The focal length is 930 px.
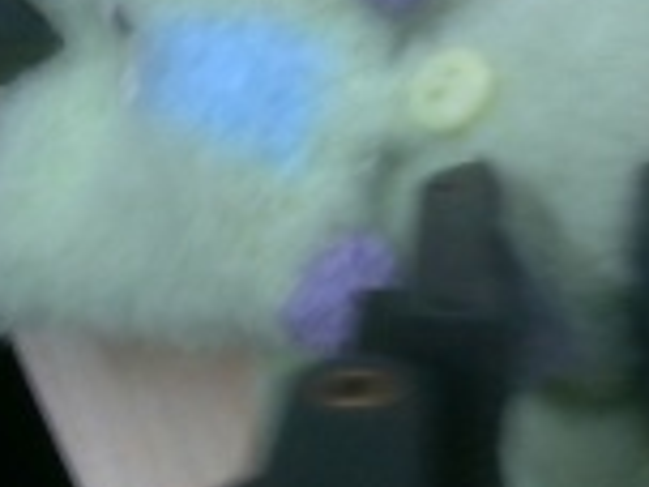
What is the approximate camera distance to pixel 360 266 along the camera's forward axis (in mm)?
94

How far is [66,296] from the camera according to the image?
0.11m

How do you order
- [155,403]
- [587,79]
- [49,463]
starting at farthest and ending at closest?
[49,463] > [155,403] > [587,79]

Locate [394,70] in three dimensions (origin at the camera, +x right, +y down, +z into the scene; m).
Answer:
(0.008, -0.018, 0.096)

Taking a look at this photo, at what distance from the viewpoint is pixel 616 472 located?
0.300 ft

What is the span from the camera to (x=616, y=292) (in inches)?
3.52

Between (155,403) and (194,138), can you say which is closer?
(194,138)

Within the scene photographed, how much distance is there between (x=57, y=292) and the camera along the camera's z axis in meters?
0.11

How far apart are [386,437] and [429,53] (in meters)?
0.05

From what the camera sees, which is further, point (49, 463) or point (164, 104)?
point (49, 463)

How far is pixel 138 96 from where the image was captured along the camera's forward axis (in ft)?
0.33

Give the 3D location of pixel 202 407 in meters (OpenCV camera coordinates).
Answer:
(-0.017, 0.024, 0.143)

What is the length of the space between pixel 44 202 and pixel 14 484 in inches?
5.68

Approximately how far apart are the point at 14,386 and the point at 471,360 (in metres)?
0.20

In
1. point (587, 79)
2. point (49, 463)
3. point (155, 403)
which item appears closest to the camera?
point (587, 79)

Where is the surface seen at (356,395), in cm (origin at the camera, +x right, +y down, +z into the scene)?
(0.3, 1.1, 6.7)

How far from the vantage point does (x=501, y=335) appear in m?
0.07

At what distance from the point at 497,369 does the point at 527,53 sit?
0.04 m

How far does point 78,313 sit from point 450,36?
0.05m

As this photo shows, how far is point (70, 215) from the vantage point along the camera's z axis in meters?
0.11

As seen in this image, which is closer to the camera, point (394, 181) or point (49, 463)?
point (394, 181)

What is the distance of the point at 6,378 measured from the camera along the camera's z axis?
0.25 m
